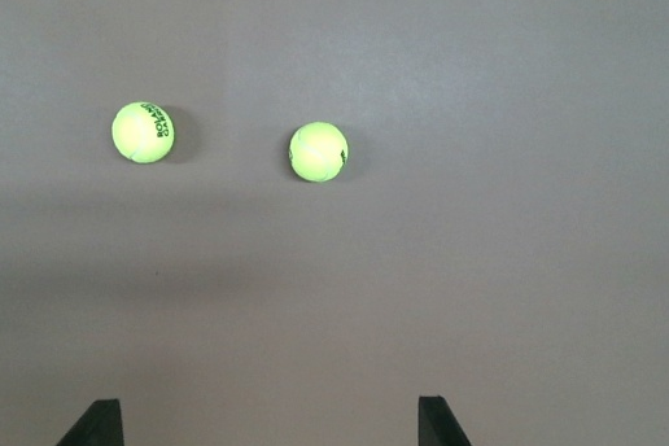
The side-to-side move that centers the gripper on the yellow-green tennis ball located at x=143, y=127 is 16.0 cm to the left.
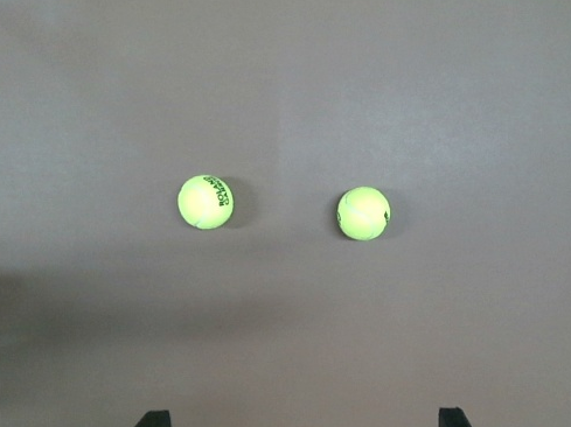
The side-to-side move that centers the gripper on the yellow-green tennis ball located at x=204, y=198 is 14.3 cm to the left.
